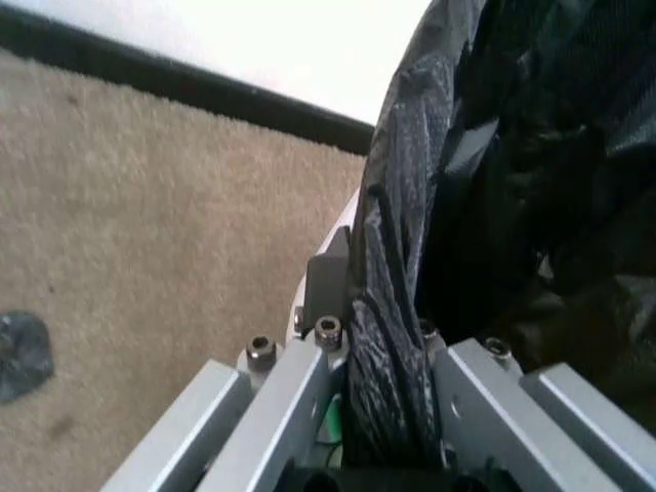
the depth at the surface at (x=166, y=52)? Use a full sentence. The distance between the lens and the surface at (x=166, y=52) is 40.4 centimetres.
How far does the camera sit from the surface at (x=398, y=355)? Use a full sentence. The camera sees the surface at (x=398, y=355) at a depth of 8.8 centimetres.
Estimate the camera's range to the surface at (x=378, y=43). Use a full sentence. Relative to the camera, the surface at (x=378, y=43) sits at a depth of 43.1 centimetres.
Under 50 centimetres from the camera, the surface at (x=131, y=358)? Yes.
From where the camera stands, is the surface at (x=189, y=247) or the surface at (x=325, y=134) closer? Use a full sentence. From the camera's viewpoint, the closer of the surface at (x=189, y=247) and the surface at (x=325, y=134) is the surface at (x=189, y=247).
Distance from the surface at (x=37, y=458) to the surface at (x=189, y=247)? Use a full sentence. The surface at (x=189, y=247) and the surface at (x=37, y=458) sit about 19.8 centimetres from each other.
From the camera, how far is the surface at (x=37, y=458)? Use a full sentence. From the lens, the surface at (x=37, y=458) is about 28.4 centimetres away.
